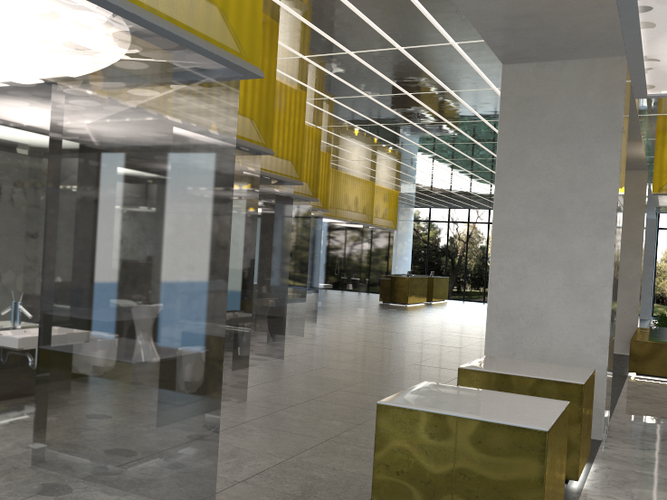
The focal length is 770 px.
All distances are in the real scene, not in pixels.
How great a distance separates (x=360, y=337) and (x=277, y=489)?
15.7m

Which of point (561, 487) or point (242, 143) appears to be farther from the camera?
point (242, 143)

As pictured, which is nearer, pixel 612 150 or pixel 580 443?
pixel 580 443

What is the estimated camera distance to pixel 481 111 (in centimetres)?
1912

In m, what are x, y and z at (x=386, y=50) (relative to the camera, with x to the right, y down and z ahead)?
(0.86, -3.40, 13.69)

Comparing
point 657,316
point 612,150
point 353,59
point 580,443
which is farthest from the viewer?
point 657,316

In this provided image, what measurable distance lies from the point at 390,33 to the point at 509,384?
6.11 metres

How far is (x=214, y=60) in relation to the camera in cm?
617

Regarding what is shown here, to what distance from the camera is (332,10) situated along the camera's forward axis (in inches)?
453

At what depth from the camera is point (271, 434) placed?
9.98 meters

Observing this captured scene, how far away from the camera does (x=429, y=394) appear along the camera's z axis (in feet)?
23.8

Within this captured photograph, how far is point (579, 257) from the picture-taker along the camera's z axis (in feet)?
39.4

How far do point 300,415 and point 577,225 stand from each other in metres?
4.79

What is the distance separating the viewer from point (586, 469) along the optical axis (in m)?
10.00

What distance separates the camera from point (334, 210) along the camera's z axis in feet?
107

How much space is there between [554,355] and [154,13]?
8685 mm

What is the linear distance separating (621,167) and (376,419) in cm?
699

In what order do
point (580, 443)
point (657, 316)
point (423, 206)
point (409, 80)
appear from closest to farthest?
point (580, 443) < point (409, 80) < point (657, 316) < point (423, 206)

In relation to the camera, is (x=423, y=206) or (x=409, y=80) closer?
(x=409, y=80)

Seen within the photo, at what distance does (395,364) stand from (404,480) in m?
11.5

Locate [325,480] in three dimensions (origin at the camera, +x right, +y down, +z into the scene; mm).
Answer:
(-109, 2400, 8194)

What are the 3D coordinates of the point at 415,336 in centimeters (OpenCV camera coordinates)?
(242, 270, 2507)

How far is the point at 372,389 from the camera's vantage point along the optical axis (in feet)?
46.9
